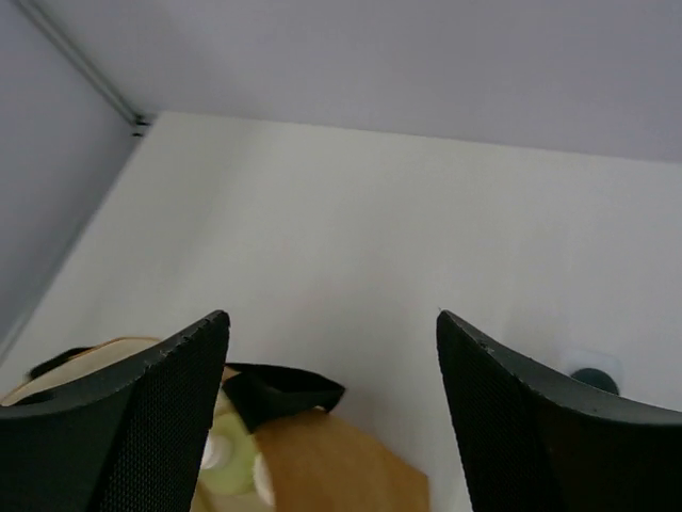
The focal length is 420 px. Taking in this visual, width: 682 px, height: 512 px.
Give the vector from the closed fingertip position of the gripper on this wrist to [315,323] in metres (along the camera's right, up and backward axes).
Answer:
(-0.031, -0.068, -0.426)

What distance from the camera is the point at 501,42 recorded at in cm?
48.6

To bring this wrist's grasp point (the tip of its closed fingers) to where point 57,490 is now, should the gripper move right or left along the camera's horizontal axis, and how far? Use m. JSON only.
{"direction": "left", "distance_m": 0.038}

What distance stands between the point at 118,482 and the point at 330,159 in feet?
2.170

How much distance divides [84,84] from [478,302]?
82.8cm

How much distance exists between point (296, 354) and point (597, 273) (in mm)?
396

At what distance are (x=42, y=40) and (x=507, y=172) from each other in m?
0.815

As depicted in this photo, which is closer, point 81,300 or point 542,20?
point 542,20

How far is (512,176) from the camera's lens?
60.3 cm

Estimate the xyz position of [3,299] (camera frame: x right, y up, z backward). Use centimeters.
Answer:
(-61.7, -7.2, -75.5)

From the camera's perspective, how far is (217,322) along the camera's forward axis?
0.441 ft

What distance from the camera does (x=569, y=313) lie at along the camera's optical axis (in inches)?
19.72

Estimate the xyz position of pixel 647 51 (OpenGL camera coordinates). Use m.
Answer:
(0.327, 0.222, -0.441)

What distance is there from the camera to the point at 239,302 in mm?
620

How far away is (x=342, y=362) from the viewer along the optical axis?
1.777 ft

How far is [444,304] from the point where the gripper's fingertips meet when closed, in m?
0.419

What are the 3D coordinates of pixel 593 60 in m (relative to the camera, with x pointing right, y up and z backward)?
(0.286, 0.226, -0.469)

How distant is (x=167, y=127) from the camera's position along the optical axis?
2.775 feet

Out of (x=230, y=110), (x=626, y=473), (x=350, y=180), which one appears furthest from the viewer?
(x=230, y=110)

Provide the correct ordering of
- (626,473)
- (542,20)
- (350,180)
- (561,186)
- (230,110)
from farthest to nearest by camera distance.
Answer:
(230,110) > (350,180) > (561,186) > (542,20) > (626,473)

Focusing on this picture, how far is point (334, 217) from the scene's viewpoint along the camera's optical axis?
647 millimetres

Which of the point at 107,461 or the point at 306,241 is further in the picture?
the point at 306,241

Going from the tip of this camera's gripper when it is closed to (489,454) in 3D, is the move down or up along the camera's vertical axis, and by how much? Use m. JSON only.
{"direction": "down", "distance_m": 0.026}

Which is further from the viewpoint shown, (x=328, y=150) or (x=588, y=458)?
(x=328, y=150)

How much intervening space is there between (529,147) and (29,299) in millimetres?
890

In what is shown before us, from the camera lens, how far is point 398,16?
0.503 meters

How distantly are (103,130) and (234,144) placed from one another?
0.313 metres
